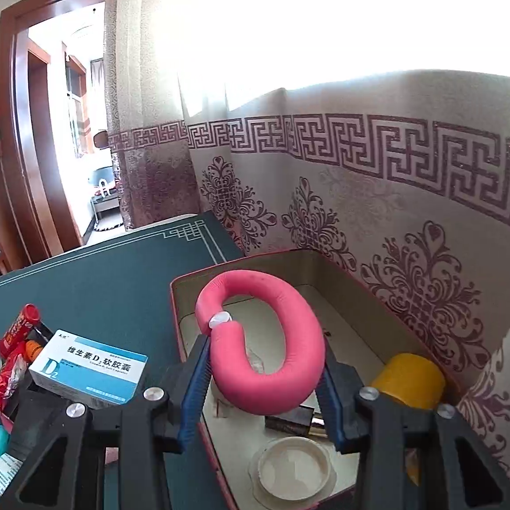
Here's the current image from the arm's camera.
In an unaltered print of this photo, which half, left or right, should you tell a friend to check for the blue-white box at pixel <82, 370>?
left

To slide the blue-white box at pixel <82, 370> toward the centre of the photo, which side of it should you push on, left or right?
left

